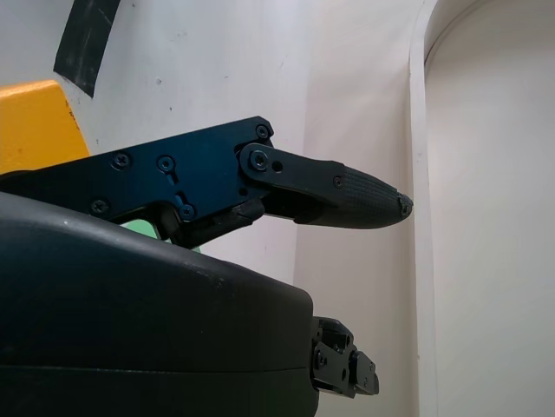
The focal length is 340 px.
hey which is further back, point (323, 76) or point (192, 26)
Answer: point (323, 76)
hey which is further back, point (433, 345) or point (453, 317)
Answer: point (453, 317)
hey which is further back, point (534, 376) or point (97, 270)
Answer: point (534, 376)
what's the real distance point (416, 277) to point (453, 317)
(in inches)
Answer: 6
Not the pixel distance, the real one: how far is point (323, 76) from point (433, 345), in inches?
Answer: 30
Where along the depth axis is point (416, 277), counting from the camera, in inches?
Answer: 26
